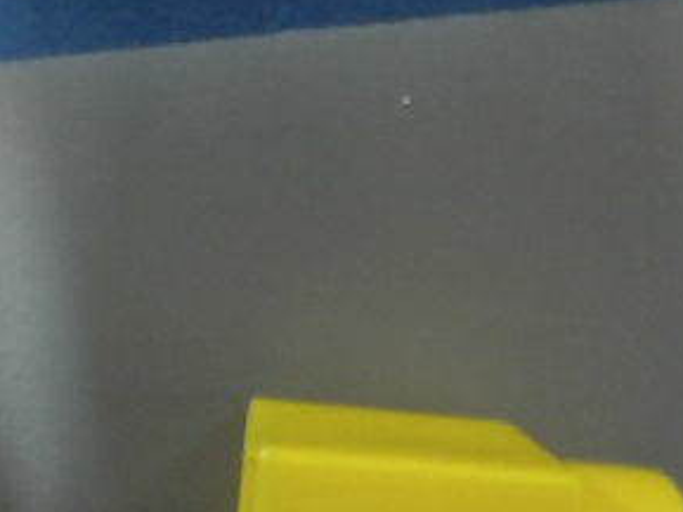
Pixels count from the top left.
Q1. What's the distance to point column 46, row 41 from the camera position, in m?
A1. roughly 0.147 m

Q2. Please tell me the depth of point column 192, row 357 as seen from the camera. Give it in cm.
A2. roughly 15.1 cm

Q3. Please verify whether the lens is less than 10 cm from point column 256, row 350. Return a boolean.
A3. false

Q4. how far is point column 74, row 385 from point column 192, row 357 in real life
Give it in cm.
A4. roughly 1.7 cm

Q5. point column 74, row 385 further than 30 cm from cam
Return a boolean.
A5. false

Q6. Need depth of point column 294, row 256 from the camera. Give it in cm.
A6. roughly 15.2 cm

